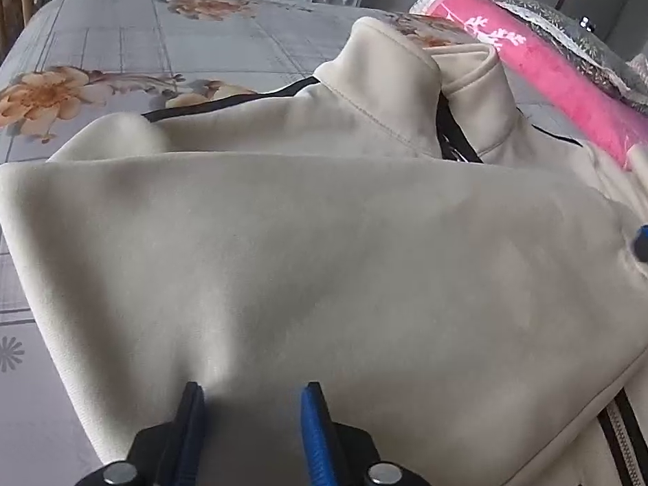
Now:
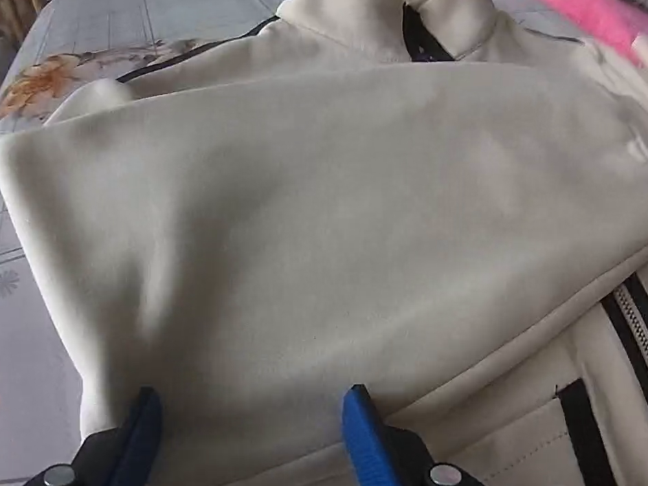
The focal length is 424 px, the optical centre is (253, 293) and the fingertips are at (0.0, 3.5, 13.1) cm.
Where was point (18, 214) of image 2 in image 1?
[30, 272]
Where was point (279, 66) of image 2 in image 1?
[313, 135]
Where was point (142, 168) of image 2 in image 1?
[180, 235]
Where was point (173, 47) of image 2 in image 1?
[194, 87]
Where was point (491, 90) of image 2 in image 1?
[514, 196]
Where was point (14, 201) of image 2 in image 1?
[24, 253]
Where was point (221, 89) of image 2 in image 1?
[267, 158]
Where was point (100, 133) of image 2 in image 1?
[134, 186]
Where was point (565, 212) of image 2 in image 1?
[572, 328]
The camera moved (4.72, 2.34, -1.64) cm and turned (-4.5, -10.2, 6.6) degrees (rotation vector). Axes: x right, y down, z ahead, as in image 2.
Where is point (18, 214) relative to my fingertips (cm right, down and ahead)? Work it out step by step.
Match in image 1: (30, 272)
Lens distortion: too large to triangulate
Depth by eye ~ 15.6 cm
Right of the camera ~ -9.8 cm
Down from the camera ~ -3.3 cm
From the fingertips = (right, down, depth) - fingertips = (-9.8, -3.3, 15.6) - (0.0, 3.5, 13.1) = (-9.8, -6.8, 2.5) cm
Would closing now pinch that exact spot? no
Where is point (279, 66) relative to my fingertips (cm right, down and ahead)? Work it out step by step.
Match in image 1: (313, 135)
Lens distortion: large, but it has little effect on this depth
Corrected for the turn = (313, 135) rotated by (4.5, 10.2, -6.6) degrees = (374, 78)
Parallax in x = 374 - 279 = 95 px
Pixels from centre = 374 - 253 = 121 px
Depth = (focal length * move right - pixels from centre * move ahead) / parallax = (424 * 4.72 - 121 * (-1.64)) / 95 = (2001.28 - (-198.44)) / 95 = 2199.72 / 95 = 23.2 cm
Right of the camera ~ 1.6 cm
Down from the camera ~ -13.9 cm
From the fingertips = (right, down, depth) - fingertips = (1.6, -13.9, 23.2) - (0.0, 3.5, 13.1) = (1.6, -17.4, 10.1) cm
Would closing now pinch that exact spot? no
